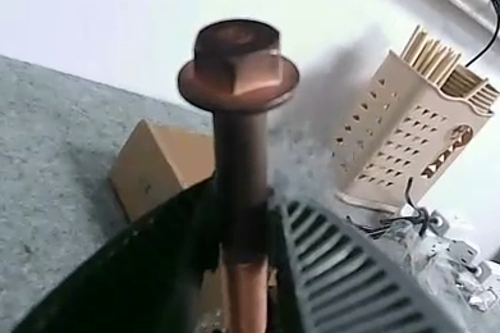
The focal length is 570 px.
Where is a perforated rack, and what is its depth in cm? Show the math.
Location: (404, 131)
Edges: (357, 204), (437, 87)
Span in the image = sqrt((437 - 357)**2 + (204 - 87)**2) = 142 px
Actual span ~ 15.5 cm
Distance from the camera = focal length * actual span / span in the image = 570 * 15.5 / 142 = 62.2 cm
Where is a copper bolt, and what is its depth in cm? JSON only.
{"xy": [239, 77], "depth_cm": 9.5}
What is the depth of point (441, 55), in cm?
68.1
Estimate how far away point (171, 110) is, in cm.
57.4
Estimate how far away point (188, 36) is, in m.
0.548
